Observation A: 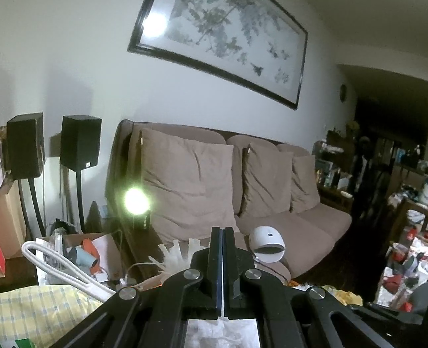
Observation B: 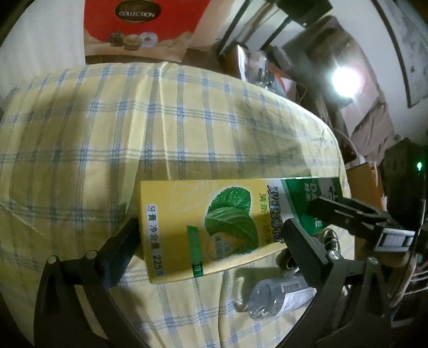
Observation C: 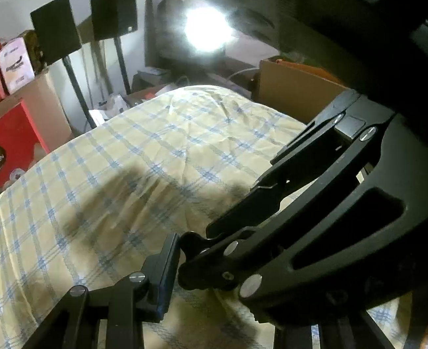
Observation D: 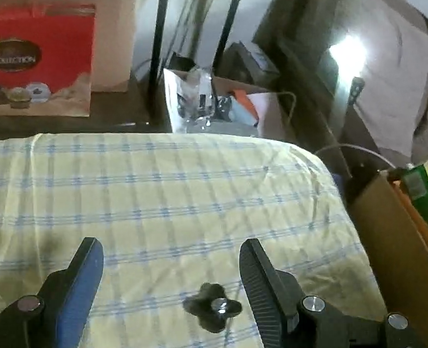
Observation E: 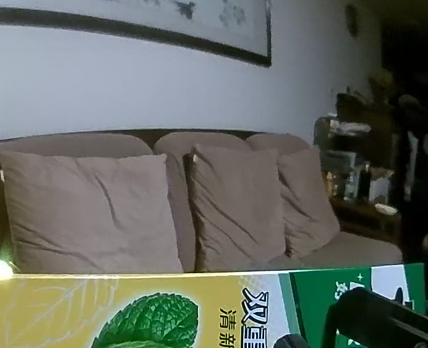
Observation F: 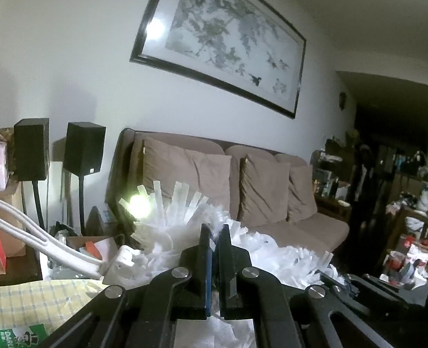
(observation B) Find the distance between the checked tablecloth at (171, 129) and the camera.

about 14 centimeters

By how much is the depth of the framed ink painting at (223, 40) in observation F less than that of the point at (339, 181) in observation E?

106 centimeters

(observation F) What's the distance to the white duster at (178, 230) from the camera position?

about 12 centimeters

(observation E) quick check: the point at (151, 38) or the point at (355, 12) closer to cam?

the point at (151, 38)

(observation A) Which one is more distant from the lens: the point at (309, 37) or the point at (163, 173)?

the point at (309, 37)

